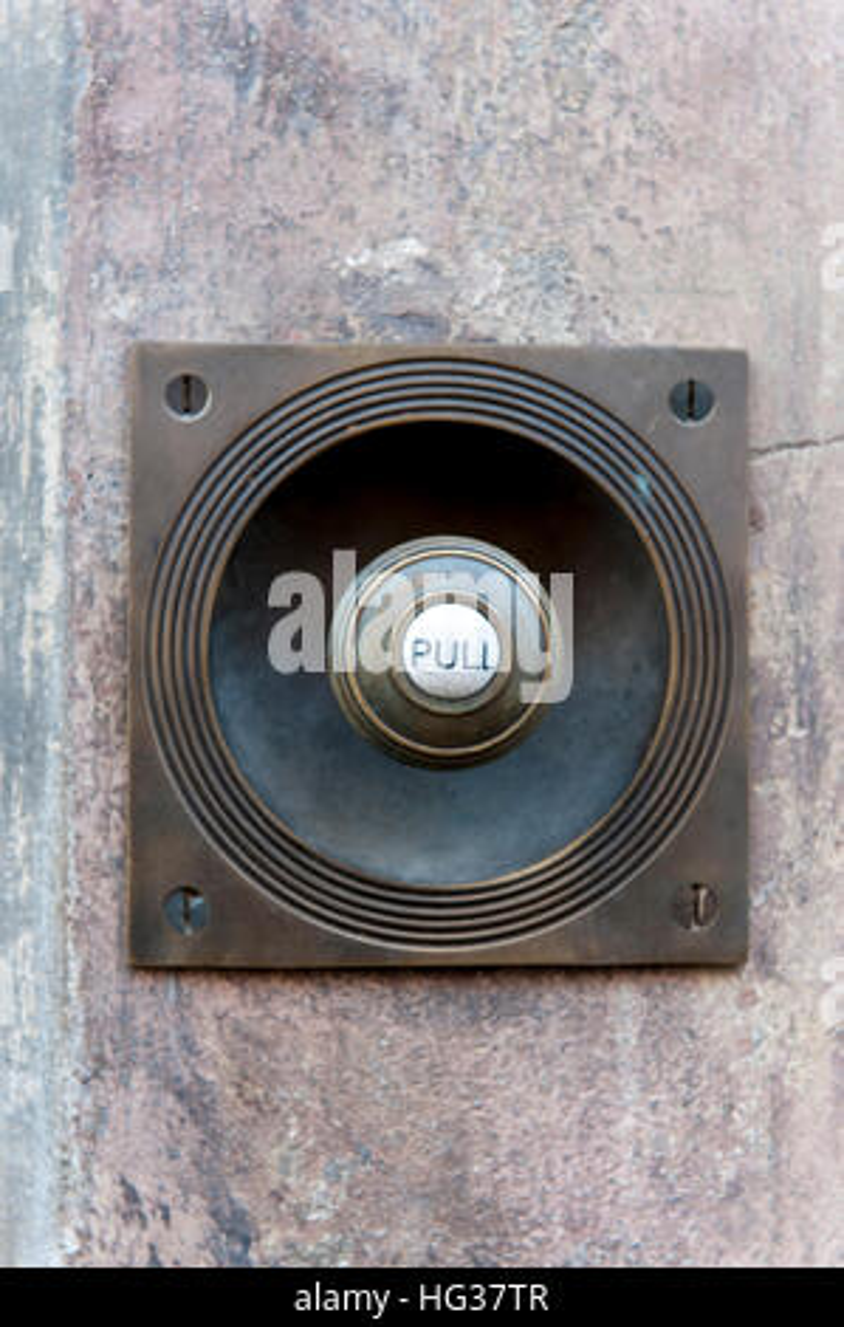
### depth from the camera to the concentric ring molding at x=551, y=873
approximately 36.4 cm

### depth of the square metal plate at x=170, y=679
approximately 36.1 cm

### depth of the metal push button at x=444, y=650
approximately 35.6 cm

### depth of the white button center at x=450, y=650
approximately 35.6 cm

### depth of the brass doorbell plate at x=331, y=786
approximately 37.2 cm

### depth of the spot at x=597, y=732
approximately 37.3 cm

